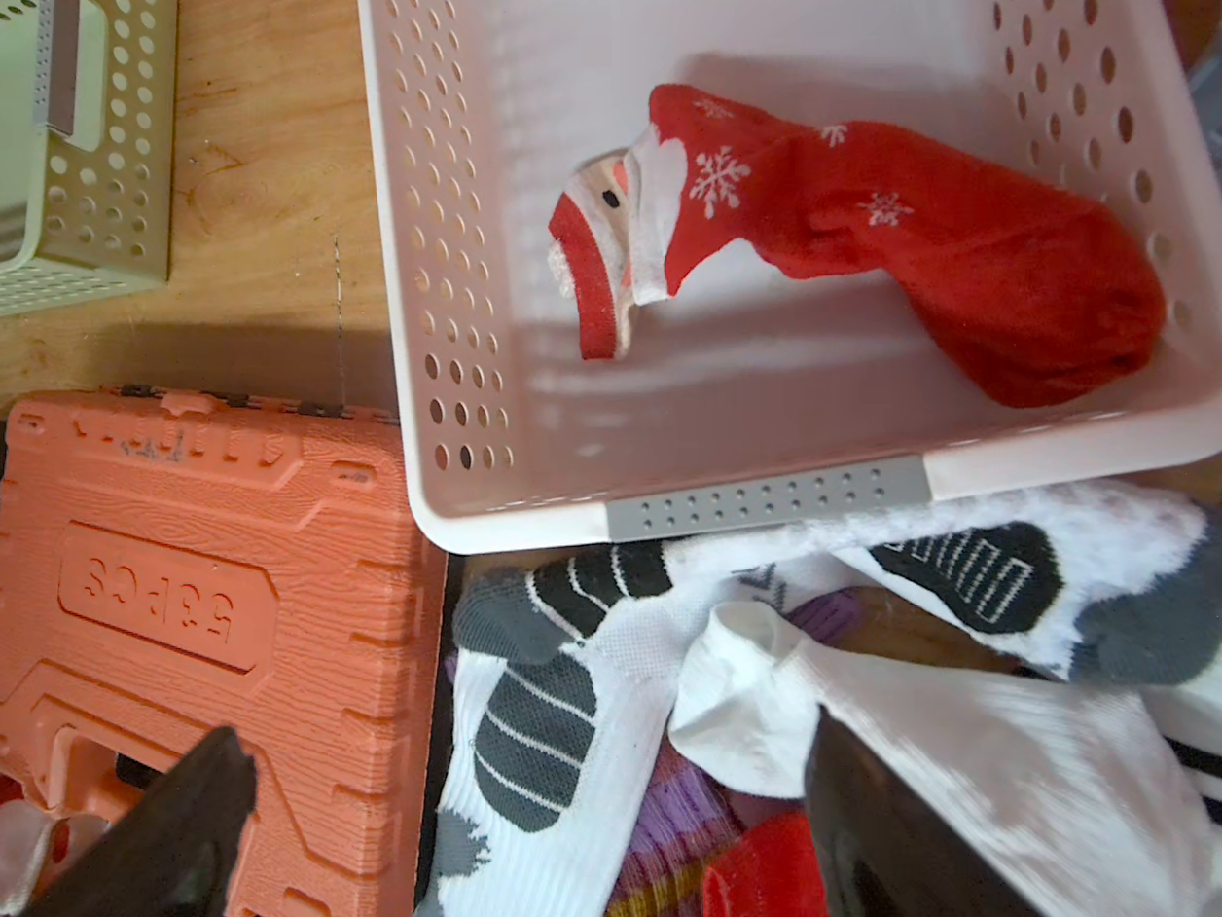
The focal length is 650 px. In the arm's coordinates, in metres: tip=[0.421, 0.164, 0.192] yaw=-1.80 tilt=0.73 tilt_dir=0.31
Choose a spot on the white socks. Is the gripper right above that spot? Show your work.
White socks: at (625, 728)
Going straight down, the gripper lands at: (711, 601)
Error right in the picture ≈ -0.029 m
Error up in the picture ≈ -0.041 m
Picture right, in the arm's axes = (cos(yaw), sin(yaw)) = (cos(-1.80), sin(-1.80)) = (-0.227, -0.974)
Picture up, in the arm's axes = (-sin(yaw), cos(yaw)) = (0.974, -0.227)
Move = error right × picture right + error up × picture up = -0.029 × (-0.227, -0.974) + (-0.041) × (0.974, -0.227) = (-0.033, 0.038) m
Target = tip + move = (0.421, 0.164) + (-0.033, 0.038) = (0.388, 0.202) m
Length of the move = √((-0.033)² + 0.038²) = 0.050 m
Lined up (within 0.02 m)? 0.050 ≥ 0.02, so no
